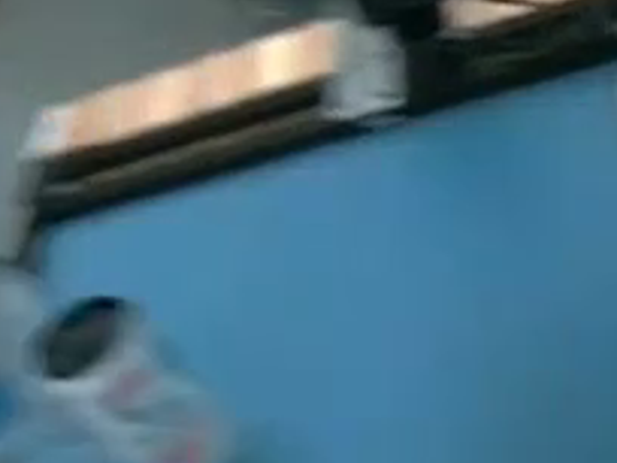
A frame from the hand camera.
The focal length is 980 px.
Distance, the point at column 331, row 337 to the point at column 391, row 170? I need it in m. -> The distance is about 0.18 m.
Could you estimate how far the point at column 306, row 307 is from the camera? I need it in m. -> Depth: 0.73 m.
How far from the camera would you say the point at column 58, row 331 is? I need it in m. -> Approximately 0.52 m.
